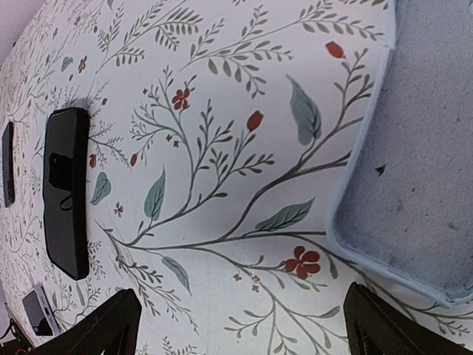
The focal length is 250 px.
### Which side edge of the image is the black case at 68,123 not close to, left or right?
Right.

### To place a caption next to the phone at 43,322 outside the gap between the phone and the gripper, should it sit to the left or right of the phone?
Left.

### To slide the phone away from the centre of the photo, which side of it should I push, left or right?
Right.

